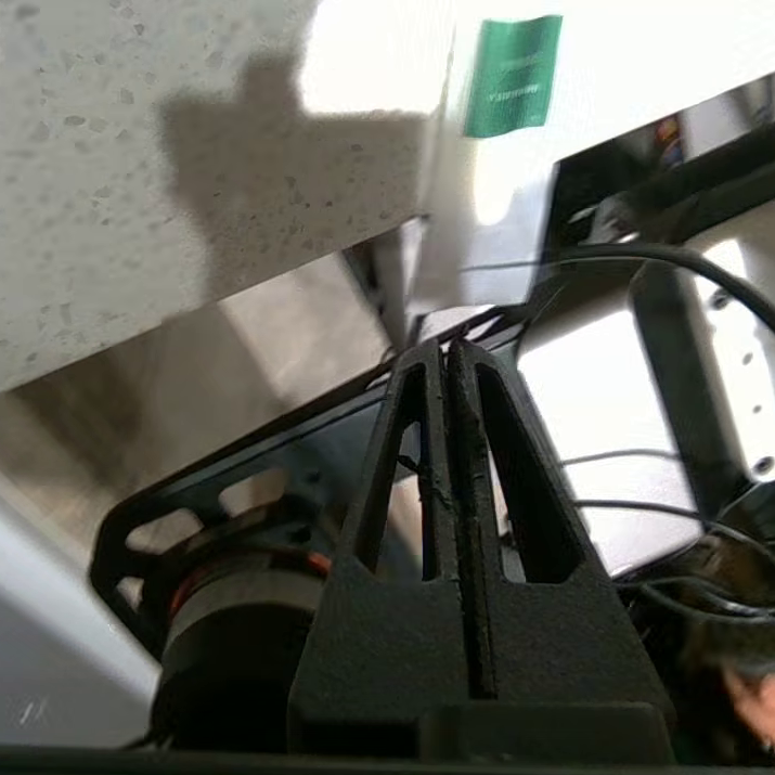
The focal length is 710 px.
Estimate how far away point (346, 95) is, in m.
0.186
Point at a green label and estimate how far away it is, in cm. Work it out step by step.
Pixel: (514, 66)
Endpoints: (475, 70), (552, 82)
Span in pixels = √((552 - 475)² + (82 - 70)²) = 78 px
Actual span ≈ 2.1 cm
Distance = focal length × actual span / span in pixels = 710 × 2.1 / 78 = 19.1 cm
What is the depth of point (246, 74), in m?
0.179
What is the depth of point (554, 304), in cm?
30.1
